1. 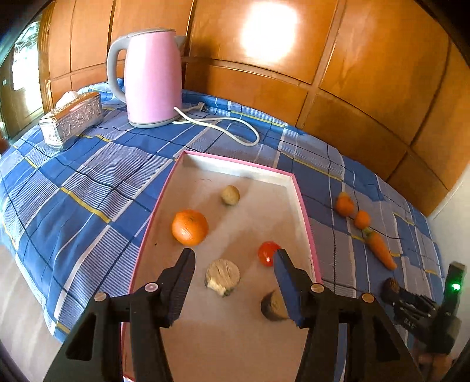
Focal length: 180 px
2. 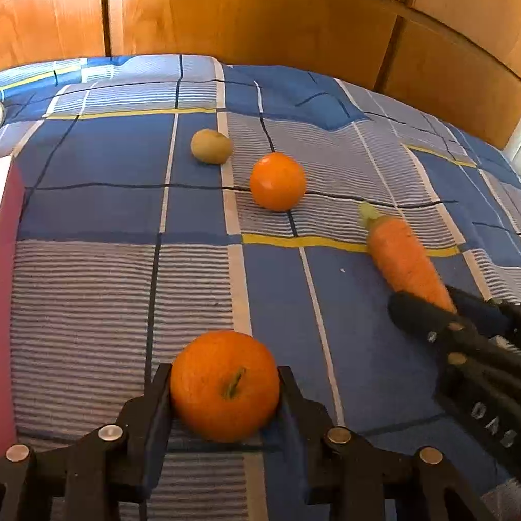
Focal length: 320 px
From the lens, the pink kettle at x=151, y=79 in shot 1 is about 28.9 cm away.
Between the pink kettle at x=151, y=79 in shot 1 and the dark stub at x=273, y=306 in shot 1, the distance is 44.3 cm.
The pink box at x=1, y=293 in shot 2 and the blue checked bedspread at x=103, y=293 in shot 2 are 5.1 cm apart.
